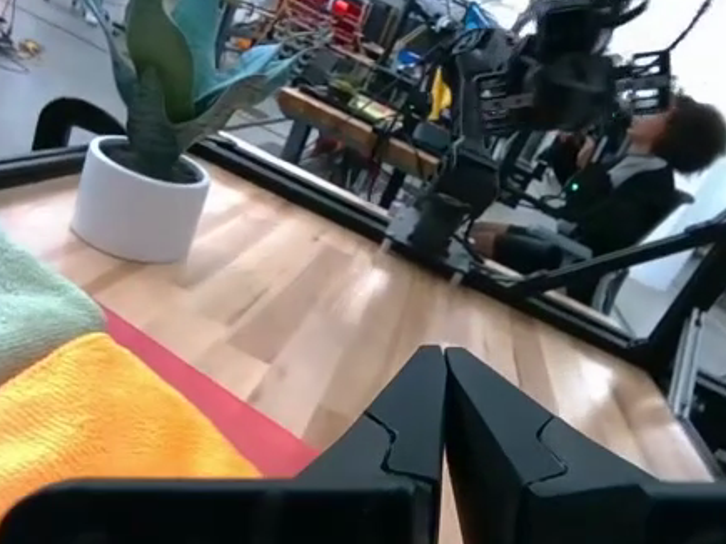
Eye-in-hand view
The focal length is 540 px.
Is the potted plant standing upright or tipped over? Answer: Upright
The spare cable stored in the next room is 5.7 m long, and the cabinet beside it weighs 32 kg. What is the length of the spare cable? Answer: The spare cable is 5.7 m long.
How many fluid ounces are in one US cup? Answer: 8 fluid ounces
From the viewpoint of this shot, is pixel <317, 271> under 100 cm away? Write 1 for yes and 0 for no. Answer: 1
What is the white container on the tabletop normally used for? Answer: Holding a plant
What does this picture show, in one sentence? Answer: A robot gripper's black jaws reach over a wooden tabletop with a potted plant and colourful cloths on it, while a person sits among equipment in the background.
